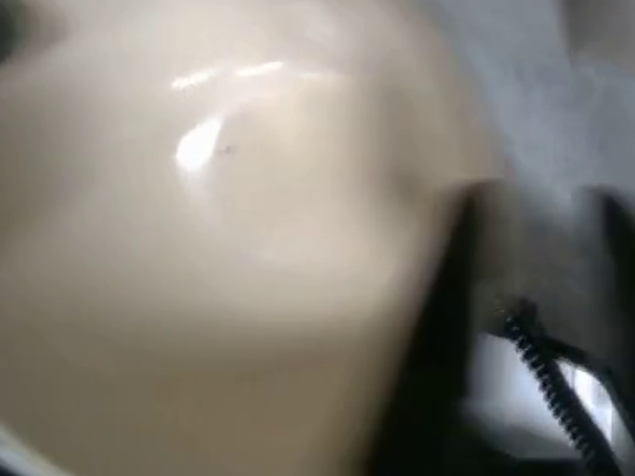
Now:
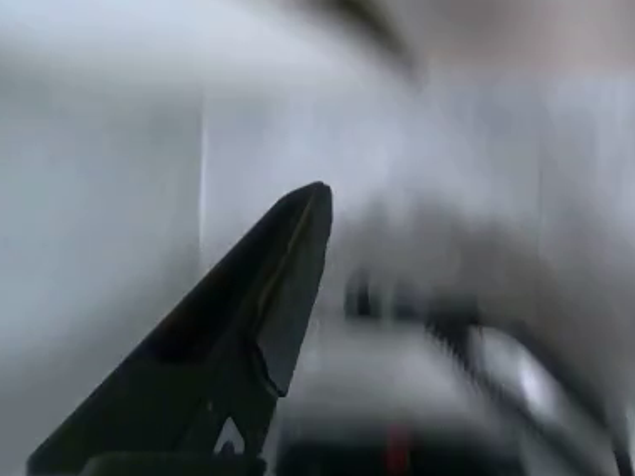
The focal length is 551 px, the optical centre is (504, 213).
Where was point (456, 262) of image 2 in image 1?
[529, 256]
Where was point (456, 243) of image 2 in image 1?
[536, 237]
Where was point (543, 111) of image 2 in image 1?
out of view
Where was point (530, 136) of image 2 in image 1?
out of view
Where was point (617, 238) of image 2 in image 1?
out of view
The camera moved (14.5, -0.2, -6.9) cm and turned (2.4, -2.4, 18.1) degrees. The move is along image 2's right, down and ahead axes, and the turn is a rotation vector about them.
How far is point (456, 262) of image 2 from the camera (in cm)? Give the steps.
Same point in image 1: (529, 256)
Lens distortion: small
Corrected for the turn = (529, 256) rotated by (-2.4, 2.4, -18.1) degrees = (568, 265)
Shift in x = 568 − 456 = 112 px
Pixels from centre = 568 − 504 = 64 px
Depth = (focal length × move right − pixels from centre × move ahead) ÷ shift = (551 × 14.5 − 64 × (-6.9)) ÷ 112 = (7989.5 − (-441.6)) ÷ 112 = 8431.1 ÷ 112 = 75.3 cm
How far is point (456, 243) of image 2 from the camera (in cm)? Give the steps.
Same point in image 1: (536, 237)
Lens distortion: small
Corrected for the turn = (536, 237) rotated by (-2.4, 2.4, -18.1) degrees = (568, 245)
Shift in x = 568 − 456 = 112 px
Pixels from centre = 568 − 504 = 64 px
Depth = (focal length × move right − pixels from centre × move ahead) ÷ shift = (551 × 14.5 − 64 × (-6.9)) ÷ 112 = (7989.5 − (-441.6)) ÷ 112 = 8431.1 ÷ 112 = 75.3 cm
